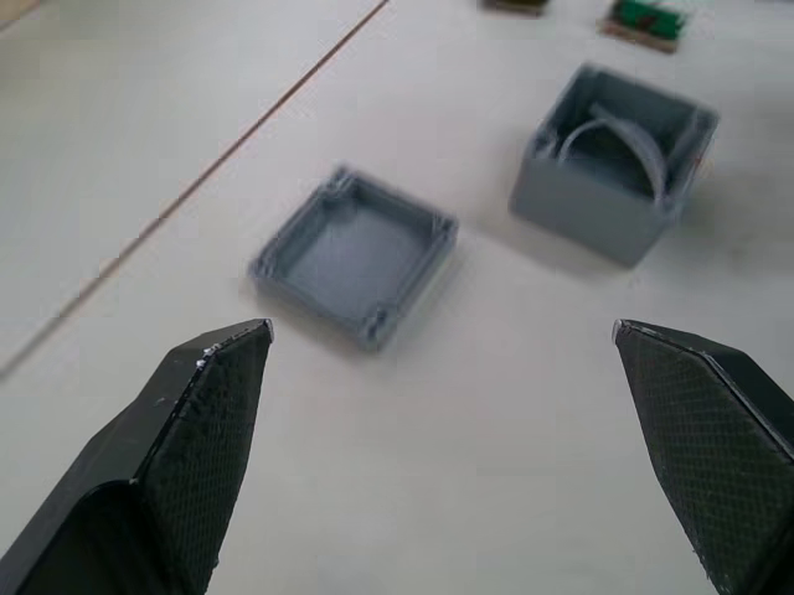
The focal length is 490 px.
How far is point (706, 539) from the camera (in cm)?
7.1
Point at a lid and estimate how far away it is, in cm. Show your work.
Location: (354, 254)
Edges: (292, 214), (422, 291)
Span in pixels = √((422 − 292)² + (291 − 214)²) = 151 px
Real span ≈ 7.2 cm
Distance = focal length × real span ÷ span in pixels = 490 × 7.2 ÷ 151 = 23.4 cm
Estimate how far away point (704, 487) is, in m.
0.072
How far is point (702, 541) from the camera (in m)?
0.072
